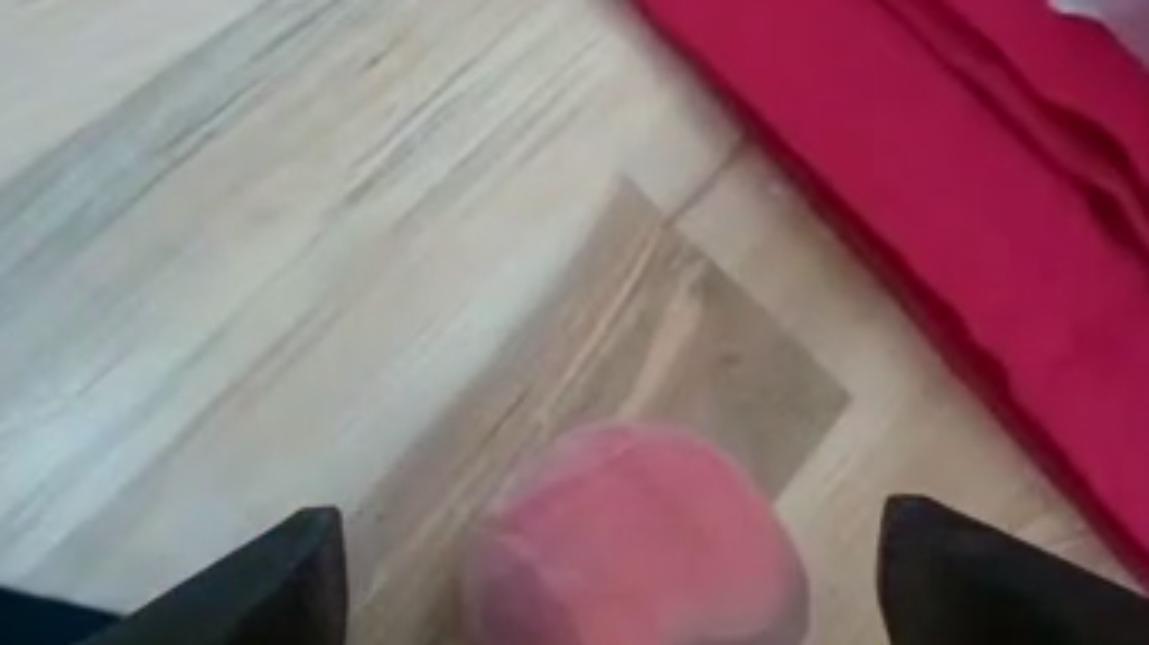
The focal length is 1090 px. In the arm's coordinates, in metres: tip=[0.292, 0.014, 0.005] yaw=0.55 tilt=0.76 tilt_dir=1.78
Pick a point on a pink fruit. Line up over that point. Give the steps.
Pink fruit: pixel (636, 589)
Where the gripper would land: (608, 549)
Error right in the picture ≈ 0.000 m
Error up in the picture ≈ -0.005 m
Picture right, in the arm's axes = (cos(yaw), sin(yaw)) = (cos(0.55), sin(0.55)) = (0.853, 0.523)
Picture up, in the arm's axes = (-sin(yaw), cos(yaw)) = (-0.523, 0.853)
Move = error right × picture right + error up × picture up = 0.000 × (0.853, 0.523) + (-0.005) × (-0.523, 0.853) = (0.003, -0.004) m
New position = tip + move = (0.292, 0.014) + (0.003, -0.004) = (0.295, 0.010) m
Distance to move = √(0.003² + (-0.004)²) = 0.005 m
Lined up before the move (within 0.02 m)? 0.005 < 0.02, so yes
